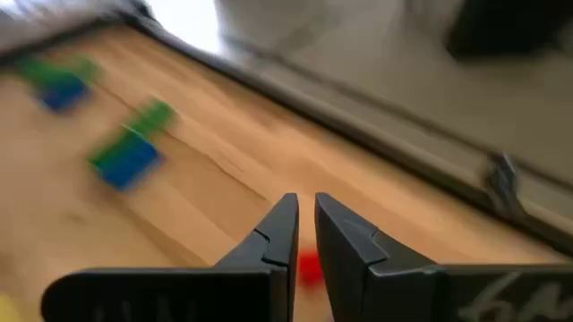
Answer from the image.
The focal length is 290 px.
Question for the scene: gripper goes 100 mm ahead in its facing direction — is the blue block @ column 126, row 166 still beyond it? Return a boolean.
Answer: true
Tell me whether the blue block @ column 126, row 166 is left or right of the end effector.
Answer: left
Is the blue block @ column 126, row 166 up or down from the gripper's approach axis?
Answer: down
